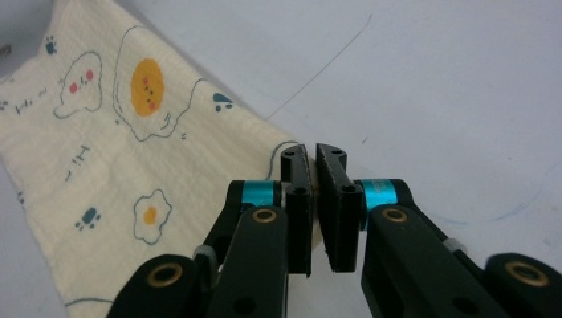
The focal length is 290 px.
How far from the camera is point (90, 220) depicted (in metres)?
0.181

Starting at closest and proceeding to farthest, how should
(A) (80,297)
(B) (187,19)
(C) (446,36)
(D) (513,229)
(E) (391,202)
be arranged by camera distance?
1. (E) (391,202)
2. (D) (513,229)
3. (A) (80,297)
4. (C) (446,36)
5. (B) (187,19)

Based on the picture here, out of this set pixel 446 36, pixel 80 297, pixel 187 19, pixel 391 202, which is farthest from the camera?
pixel 187 19

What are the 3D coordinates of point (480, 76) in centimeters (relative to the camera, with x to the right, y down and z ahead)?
(11.2, -4.6, 16.1)

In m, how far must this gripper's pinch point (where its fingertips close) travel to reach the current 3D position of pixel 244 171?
0.047

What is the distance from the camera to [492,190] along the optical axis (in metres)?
0.133

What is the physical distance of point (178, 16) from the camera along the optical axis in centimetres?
25.3

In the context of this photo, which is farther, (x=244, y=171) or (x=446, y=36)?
(x=446, y=36)

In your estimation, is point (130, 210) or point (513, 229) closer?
point (513, 229)

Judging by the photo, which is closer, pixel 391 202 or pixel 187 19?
pixel 391 202

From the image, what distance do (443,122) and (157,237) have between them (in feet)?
0.567

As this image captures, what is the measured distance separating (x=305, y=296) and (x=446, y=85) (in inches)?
5.39

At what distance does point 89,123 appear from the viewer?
8.87 inches

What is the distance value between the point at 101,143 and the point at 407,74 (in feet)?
0.710

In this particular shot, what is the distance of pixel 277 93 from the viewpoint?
188 millimetres

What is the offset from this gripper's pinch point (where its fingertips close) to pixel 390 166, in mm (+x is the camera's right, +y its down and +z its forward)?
(48, -3, 37)

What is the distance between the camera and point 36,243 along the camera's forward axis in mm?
177

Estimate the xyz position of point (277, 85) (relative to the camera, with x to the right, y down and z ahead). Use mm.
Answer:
(-2, -48, 191)

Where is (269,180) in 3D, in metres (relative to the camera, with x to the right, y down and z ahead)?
(-0.003, 0.007, 0.089)

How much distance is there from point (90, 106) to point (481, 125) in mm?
274

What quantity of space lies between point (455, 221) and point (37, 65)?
35.4cm

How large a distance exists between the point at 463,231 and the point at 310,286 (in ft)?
0.239

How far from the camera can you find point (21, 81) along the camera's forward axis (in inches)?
10.29

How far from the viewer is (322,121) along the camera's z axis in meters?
0.171

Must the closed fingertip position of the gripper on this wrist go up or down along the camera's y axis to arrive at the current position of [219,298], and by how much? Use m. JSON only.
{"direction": "down", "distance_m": 0.016}

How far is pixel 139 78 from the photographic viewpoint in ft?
0.707

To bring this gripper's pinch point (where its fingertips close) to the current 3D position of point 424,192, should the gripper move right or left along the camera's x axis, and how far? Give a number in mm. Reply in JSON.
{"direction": "right", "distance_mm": 61}
